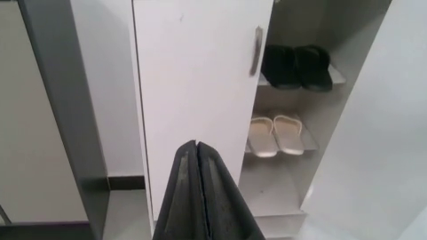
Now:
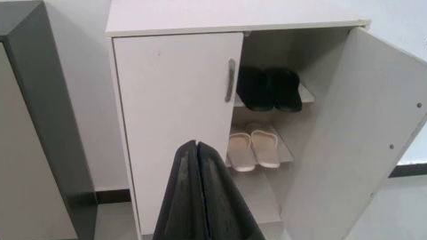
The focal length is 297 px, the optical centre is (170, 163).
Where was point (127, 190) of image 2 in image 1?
[141, 177]
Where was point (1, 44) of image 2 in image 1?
[16, 4]
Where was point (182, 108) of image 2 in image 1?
[203, 81]
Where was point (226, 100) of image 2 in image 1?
[251, 74]
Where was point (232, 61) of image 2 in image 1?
[259, 30]
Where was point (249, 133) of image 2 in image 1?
[272, 118]
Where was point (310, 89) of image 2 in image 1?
[340, 69]
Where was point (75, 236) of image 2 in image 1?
[87, 219]
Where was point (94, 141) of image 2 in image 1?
[109, 124]
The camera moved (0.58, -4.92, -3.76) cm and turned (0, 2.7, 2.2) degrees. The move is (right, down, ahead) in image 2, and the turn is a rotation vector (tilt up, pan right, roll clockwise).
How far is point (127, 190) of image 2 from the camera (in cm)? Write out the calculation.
Match in image 1: (141, 177)
Lens distortion: small
Without the rotation = (141, 177) rotated by (0, -2.7, -2.2) degrees = (127, 178)
Shift in y = 178 - 190 = -12 px
Pixels from centre = 178 - 163 = 15 px
Depth = (focal length * move down - pixels from centre * move ahead) / shift = (297 * (-4.92) - 15 * (-3.76)) / (-12) = (-1461.24 - (-56.4)) / (-12) = -1404.84 / (-12) = 117.1 cm
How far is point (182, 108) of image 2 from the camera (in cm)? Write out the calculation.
Match in image 1: (203, 81)
Lens distortion: small
Without the rotation = (203, 81) rotated by (0, -2.7, -2.2) degrees = (186, 80)
Shift in y = 80 - 108 = -28 px
Pixels from centre = 80 - 163 = -83 px
Depth = (focal length * move down - pixels from centre * move ahead) / shift = (297 * (-4.92) - (-83) * (-3.76)) / (-28) = (-1461.24 - 312.08) / (-28) = -1773.32 / (-28) = 63.3 cm
